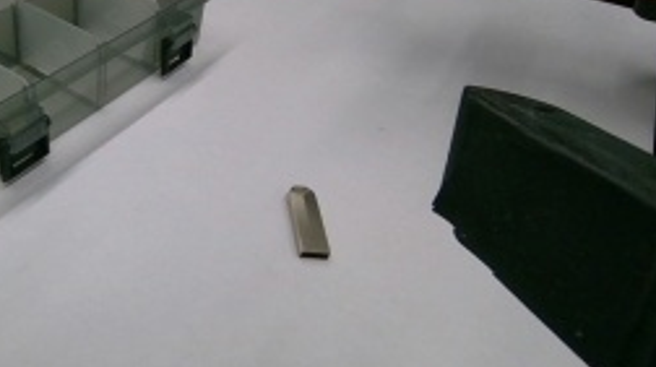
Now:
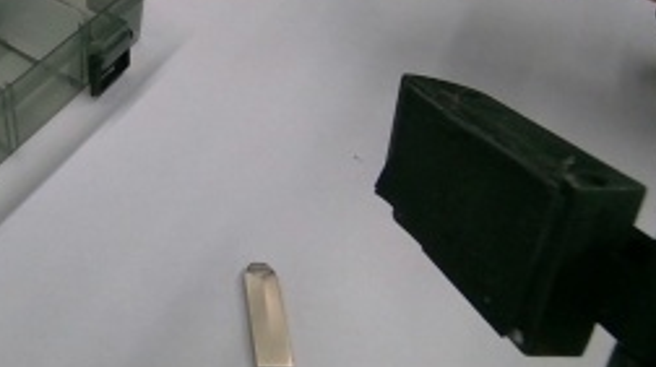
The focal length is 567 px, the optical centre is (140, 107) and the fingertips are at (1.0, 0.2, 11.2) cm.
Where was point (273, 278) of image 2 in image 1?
[313, 196]
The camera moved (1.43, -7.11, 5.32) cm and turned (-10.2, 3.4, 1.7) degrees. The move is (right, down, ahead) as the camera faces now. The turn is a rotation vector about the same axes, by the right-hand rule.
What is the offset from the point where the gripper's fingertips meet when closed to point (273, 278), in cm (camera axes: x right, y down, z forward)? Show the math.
Same point in image 1: (313, 196)
Lens distortion: small
Without the rotation = (313, 196) rotated by (10.2, -3.4, -1.7) degrees = (276, 89)
Disparity in y = 89 - 278 = -189 px
Pixels from centre = 89 - 107 = -18 px
Depth = (focal length * move down - pixels from centre * move ahead) / disparity = (567 * (-7.11) - (-18) * 5.32) / (-189) = (-4031.37 - (-95.76)) / (-189) = -3935.61 / (-189) = 20.8 cm
Right of the camera = (x - centre x) * depth / focal length = (273 - 140) * 20.8 / 567 = 4.9 cm
Down from the camera = (y - centre y) * depth / focal length = (278 - 107) * 20.8 / 567 = 6.3 cm
From the fingertips = (right, down, depth) - fingertips = (4.9, 6.3, 20.8) - (1.0, 0.2, 11.2) = (3.9, 6.1, 9.6) cm
Is that point where the fingertips would close? no
